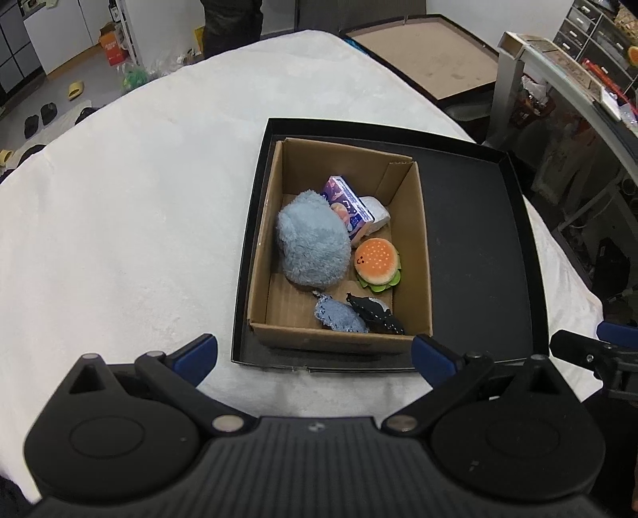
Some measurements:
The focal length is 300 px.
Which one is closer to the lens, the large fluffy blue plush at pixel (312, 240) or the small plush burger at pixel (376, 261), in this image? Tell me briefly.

The large fluffy blue plush is nearer the lens.

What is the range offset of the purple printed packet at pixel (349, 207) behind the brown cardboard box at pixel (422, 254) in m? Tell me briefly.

Around 0.046 m deeper.

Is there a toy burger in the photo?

Yes, there is.

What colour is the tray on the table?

The tray is black.

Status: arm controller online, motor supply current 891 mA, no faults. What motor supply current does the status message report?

891 mA

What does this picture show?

A robot's gripper faces a table with a white cover, where an open box of soft toys and other small items sits on a tray.

